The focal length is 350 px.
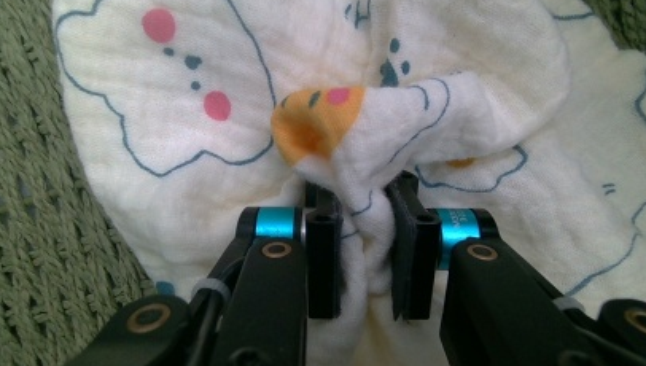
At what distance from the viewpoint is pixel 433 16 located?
0.088 m

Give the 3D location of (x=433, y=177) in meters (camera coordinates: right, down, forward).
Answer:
(0.031, -0.002, 0.097)

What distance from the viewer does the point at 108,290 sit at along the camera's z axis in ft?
0.403

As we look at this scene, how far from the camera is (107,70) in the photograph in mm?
94

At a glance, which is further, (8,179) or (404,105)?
(8,179)

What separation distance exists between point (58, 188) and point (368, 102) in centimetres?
11.1

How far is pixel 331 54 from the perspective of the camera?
9.5 centimetres

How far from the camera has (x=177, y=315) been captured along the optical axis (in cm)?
5.5

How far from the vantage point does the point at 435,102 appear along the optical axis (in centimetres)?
8.5

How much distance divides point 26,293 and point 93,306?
0.025m

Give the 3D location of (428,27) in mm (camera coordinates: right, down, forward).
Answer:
(28, -41, 89)

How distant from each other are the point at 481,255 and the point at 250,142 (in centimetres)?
6.5

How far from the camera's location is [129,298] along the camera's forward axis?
12.0cm

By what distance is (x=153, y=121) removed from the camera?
96 mm

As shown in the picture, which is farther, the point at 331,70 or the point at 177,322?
the point at 331,70

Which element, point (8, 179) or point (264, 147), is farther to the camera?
point (8, 179)

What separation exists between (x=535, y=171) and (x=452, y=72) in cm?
3.5

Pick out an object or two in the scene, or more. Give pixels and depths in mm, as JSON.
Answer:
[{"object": "cloth", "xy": [431, 109], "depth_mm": 85}]
